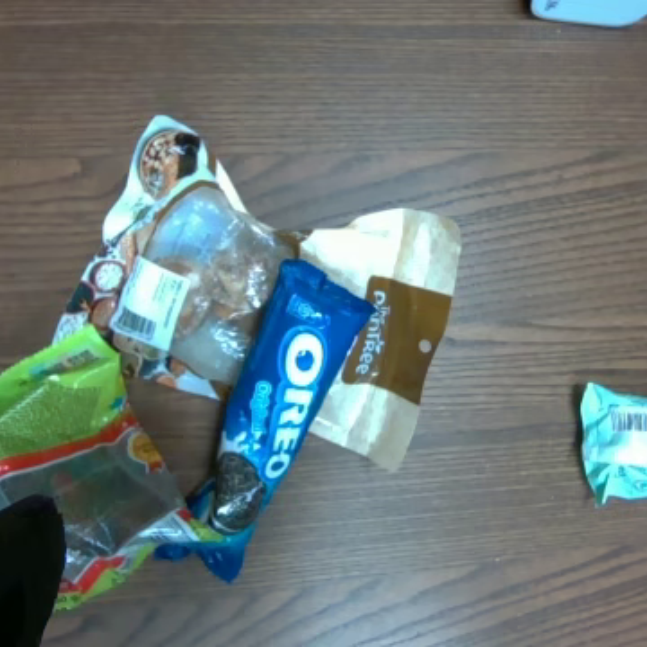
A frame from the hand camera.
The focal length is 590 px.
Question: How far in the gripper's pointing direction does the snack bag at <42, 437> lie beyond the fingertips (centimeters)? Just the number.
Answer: 18.0

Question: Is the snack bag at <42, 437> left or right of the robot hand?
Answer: left

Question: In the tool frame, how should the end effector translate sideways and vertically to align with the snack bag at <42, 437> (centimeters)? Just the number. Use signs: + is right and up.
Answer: -17.0, -11.8

